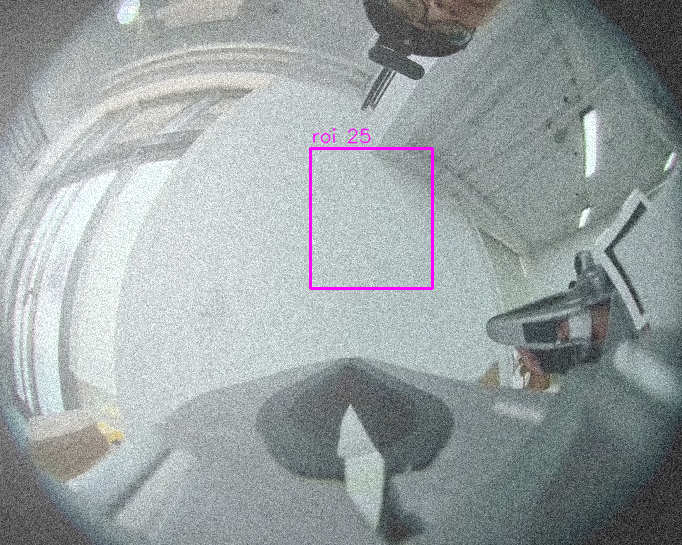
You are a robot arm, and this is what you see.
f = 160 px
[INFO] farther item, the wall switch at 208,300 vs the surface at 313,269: the surface at 313,269
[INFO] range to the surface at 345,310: 57.3 centimeters
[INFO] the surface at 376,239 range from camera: 74.6 centimeters
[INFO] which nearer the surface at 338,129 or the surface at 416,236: the surface at 416,236
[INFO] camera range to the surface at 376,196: 86.9 centimeters
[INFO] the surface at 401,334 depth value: 61.9 centimeters
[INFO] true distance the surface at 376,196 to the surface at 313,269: 59.2 centimeters
